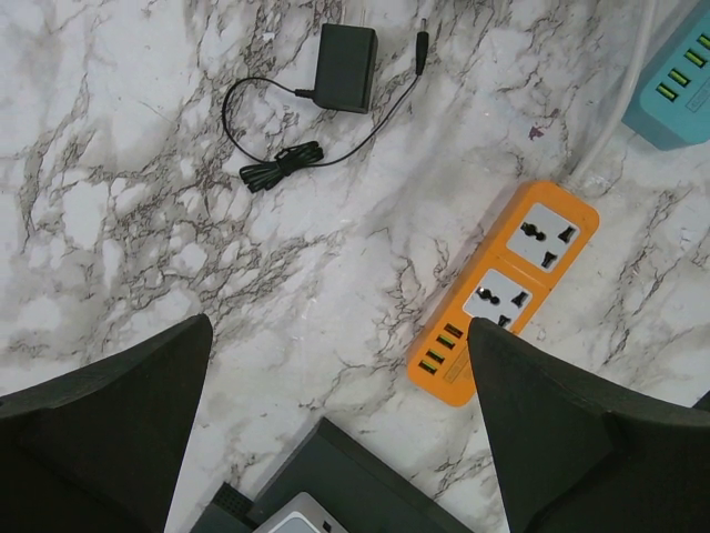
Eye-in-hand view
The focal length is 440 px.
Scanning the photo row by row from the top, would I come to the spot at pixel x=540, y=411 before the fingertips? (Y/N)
N.
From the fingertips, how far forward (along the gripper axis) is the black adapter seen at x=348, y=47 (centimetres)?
The black adapter seen at x=348, y=47 is 20.4 cm ahead.
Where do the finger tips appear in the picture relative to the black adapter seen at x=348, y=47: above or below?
The finger tips appear below the black adapter seen at x=348, y=47 in the picture.
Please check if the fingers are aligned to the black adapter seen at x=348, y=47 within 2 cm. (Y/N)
Y
